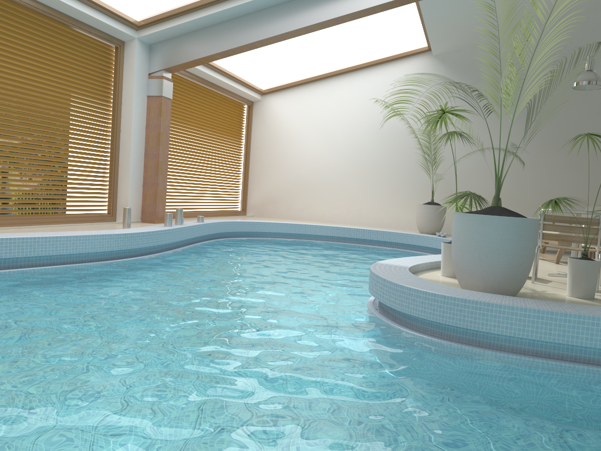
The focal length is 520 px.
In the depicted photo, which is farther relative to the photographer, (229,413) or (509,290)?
(509,290)

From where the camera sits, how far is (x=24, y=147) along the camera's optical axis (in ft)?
23.9

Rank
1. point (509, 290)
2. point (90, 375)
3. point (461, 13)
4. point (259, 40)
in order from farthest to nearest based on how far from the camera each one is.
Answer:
point (461, 13), point (259, 40), point (509, 290), point (90, 375)

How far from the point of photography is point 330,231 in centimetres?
1067

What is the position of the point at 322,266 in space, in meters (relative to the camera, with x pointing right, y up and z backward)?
(0.30, -0.56, -7.00)

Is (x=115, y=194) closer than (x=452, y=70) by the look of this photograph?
Yes

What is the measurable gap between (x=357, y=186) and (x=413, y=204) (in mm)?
1453

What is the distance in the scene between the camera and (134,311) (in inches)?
153

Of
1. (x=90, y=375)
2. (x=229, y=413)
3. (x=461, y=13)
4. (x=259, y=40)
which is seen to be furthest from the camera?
(x=461, y=13)

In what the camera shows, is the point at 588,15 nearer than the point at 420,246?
No

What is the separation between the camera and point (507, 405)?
257cm

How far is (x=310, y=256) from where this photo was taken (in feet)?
26.3

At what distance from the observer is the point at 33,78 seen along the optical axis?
7237 mm

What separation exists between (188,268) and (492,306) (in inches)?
146

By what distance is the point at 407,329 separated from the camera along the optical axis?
3898 mm

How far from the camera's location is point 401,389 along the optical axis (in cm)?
269

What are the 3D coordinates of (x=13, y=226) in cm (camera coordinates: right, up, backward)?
(-378, -2, -686)

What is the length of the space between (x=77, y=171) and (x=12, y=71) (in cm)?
178

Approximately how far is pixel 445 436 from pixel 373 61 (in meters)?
11.5

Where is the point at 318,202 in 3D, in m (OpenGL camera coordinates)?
(0.46, 0.58, -13.27)

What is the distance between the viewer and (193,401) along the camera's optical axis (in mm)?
2348

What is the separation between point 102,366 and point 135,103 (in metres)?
6.83

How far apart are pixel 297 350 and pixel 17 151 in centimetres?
581
